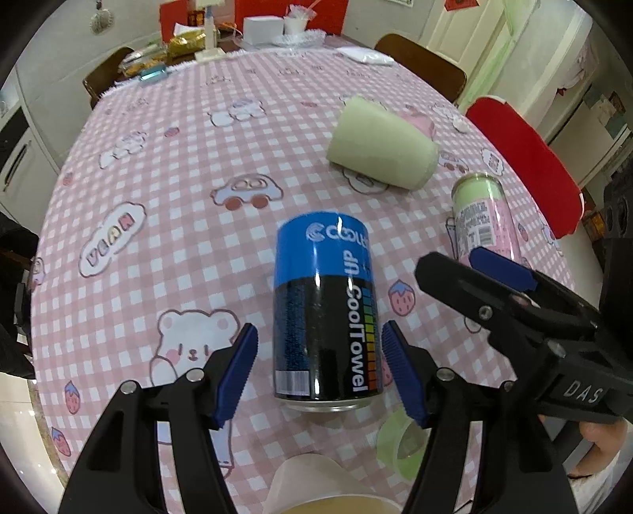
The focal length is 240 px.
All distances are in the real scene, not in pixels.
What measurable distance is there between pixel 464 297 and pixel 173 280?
197 mm

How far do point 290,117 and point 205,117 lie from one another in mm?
120

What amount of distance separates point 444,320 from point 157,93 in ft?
1.854

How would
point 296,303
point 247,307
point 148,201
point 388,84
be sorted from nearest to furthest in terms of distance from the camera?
1. point 296,303
2. point 247,307
3. point 148,201
4. point 388,84

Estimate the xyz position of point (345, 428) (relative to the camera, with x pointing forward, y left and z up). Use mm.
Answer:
(149, -20, -121)

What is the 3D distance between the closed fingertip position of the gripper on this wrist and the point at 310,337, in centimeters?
1.5

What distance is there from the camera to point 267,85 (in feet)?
1.074

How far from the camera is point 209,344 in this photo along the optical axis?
0.159 metres

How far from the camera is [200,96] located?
0.295 m

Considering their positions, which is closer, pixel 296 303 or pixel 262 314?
pixel 296 303

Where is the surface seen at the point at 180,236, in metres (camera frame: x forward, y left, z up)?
(0.191, 0.122, 0.025)

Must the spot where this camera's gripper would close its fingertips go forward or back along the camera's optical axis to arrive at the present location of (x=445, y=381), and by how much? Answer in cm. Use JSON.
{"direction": "back", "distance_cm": 6.0}

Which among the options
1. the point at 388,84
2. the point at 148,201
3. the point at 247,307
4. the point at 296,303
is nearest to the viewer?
the point at 296,303

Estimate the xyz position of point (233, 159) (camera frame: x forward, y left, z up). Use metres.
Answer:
(0.238, 0.093, 0.114)

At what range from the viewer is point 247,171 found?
0.765 ft

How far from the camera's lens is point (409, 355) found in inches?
3.52

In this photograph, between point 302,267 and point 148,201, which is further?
point 148,201

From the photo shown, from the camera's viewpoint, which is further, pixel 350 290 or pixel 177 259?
pixel 177 259

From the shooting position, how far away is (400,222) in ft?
0.776

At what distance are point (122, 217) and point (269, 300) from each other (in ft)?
0.593

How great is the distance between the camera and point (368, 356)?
0.115 m

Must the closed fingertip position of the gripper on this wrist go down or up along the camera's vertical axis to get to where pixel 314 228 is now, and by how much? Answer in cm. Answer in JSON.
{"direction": "up", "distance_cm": 5.6}

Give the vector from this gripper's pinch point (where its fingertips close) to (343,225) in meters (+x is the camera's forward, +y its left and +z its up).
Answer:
(0.012, -0.015, 0.058)

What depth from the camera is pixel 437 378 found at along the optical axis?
7.3cm

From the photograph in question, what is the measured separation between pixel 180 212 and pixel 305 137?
0.564 ft

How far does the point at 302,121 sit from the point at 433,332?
0.296 meters

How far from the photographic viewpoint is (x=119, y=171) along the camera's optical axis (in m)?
0.210
